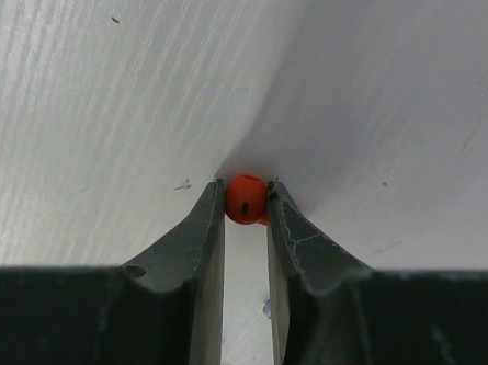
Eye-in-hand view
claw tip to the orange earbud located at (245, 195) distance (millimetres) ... 7
